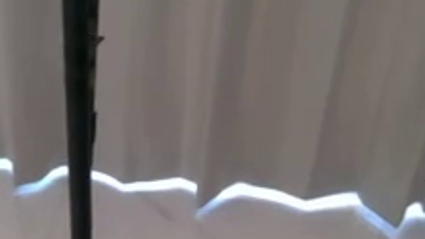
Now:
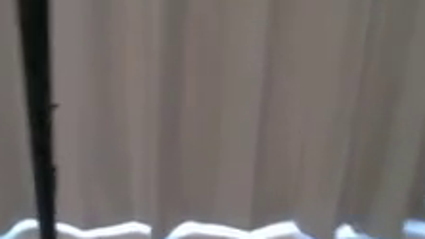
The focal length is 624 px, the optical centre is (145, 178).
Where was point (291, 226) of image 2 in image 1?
[354, 198]
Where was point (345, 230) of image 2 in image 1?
[415, 208]
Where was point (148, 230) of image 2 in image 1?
[194, 188]
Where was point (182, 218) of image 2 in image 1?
[234, 179]
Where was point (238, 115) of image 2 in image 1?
[308, 70]
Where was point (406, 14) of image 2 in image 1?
out of view
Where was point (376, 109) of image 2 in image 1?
out of view
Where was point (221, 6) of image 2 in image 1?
out of view
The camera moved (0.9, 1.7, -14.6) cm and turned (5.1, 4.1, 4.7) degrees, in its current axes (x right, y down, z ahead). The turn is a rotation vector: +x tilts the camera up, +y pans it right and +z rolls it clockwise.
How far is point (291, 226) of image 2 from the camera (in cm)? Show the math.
In image 1: (354, 198)
Lens distortion: small
Corrected for the turn = (354, 198) rotated by (-5.1, -4.1, -4.7) degrees = (310, 238)
Disparity in x = 310 − 291 = 19 px
Pixels from centre = 310 − 145 = 165 px
Depth = (focal length × move right − pixels from centre × move ahead) ÷ disparity = (624 × 0.9 − 165 × (-14.6)) ÷ 19 = (561.6 − (-2409)) ÷ 19 = 2970.6 ÷ 19 = 156.3 cm
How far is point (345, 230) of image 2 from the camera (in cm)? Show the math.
In image 1: (415, 208)
Lens distortion: small
Corrected for the turn = (415, 208) rotated by (-5.1, -4.1, -4.7) degrees = (369, 242)
Disparity in x = 369 − 345 = 24 px
Pixels from centre = 369 − 145 = 224 px
Depth = (focal length × move right − pixels from centre × move ahead) ÷ disparity = (624 × 0.9 − 224 × (-14.6)) ÷ 24 = (561.6 − (-3270.4)) ÷ 24 = 3832 ÷ 24 = 159.7 cm
